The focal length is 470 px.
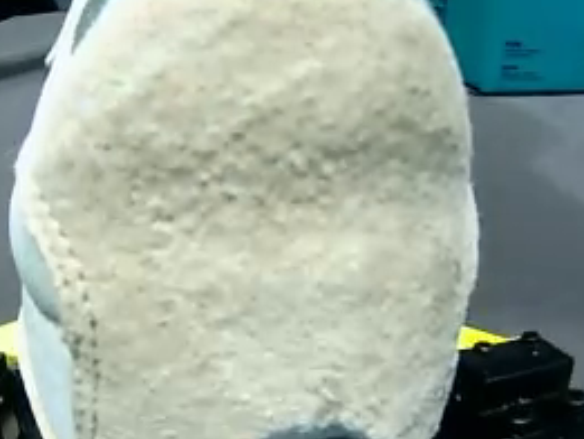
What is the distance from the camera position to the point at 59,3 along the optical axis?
2.061m

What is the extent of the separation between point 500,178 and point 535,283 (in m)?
0.098

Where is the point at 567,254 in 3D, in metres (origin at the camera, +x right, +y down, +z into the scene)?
(0.133, 0.021, 0.202)

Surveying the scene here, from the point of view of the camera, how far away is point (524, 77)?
0.400 metres

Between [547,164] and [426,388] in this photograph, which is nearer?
[426,388]

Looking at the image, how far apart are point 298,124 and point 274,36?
1.0cm

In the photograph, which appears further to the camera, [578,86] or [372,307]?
[578,86]

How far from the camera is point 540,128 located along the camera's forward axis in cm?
33.7

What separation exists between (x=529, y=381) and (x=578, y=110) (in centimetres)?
40.0

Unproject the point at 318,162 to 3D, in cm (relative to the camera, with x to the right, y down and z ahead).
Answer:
(0.3, -0.6, 5.4)

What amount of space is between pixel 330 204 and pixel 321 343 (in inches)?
0.66

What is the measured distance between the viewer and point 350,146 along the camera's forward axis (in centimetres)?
5.5

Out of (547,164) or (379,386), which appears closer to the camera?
(379,386)

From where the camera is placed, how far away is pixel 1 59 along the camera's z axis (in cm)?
46.8

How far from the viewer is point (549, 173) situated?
0.896 ft

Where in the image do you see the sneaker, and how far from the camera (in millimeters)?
[242,193], 53 millimeters

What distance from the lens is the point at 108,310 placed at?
52mm

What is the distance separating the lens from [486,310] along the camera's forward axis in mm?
173
